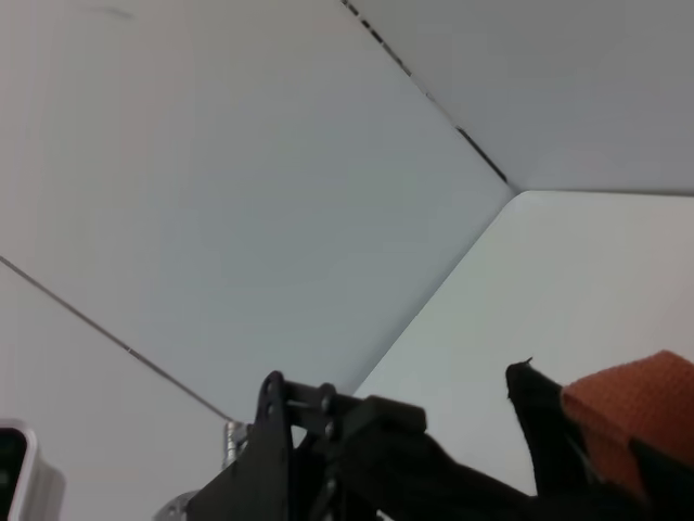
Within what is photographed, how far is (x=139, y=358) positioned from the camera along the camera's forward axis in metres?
0.629

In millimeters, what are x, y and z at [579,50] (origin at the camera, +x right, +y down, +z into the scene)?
(162, -152, 477)

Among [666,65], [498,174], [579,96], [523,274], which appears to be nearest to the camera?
[666,65]

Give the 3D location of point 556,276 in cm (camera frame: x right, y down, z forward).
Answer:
(18.1, 1.3, 58.8)

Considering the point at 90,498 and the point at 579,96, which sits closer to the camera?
the point at 579,96

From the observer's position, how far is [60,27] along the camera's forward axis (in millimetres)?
553

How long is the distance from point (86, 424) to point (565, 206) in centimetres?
50.6

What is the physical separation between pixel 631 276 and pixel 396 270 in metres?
0.263

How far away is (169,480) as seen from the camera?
66.1 cm

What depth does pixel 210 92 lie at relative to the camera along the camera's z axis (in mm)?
608

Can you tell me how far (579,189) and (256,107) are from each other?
326 millimetres

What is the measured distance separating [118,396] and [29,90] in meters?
0.284

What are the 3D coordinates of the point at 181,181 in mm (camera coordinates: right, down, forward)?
(-161, -75, 613)

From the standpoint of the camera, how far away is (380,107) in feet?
2.217

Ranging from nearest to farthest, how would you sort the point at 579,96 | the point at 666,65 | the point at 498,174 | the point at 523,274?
the point at 666,65 → the point at 579,96 → the point at 523,274 → the point at 498,174

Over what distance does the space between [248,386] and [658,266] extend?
1.313ft

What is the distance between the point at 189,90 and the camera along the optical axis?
0.601 metres

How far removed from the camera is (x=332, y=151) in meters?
0.665

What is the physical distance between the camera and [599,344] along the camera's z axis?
49.7 cm

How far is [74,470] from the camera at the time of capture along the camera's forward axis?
0.624 meters

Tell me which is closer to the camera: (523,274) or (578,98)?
(578,98)

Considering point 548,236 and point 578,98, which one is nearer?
point 578,98

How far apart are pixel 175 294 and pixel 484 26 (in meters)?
0.367
